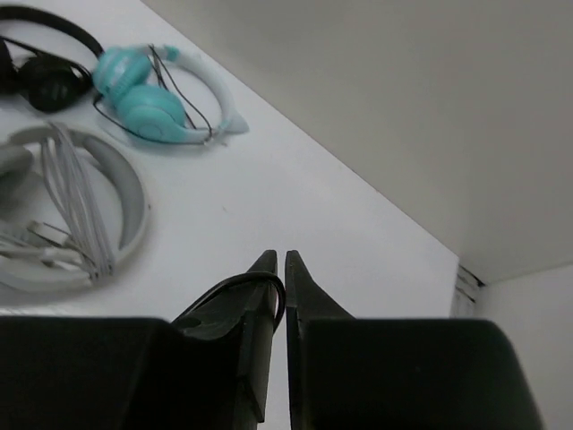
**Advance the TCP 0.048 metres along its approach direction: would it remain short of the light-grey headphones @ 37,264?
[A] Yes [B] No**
A

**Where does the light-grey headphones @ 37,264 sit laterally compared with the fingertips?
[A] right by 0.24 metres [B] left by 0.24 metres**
B

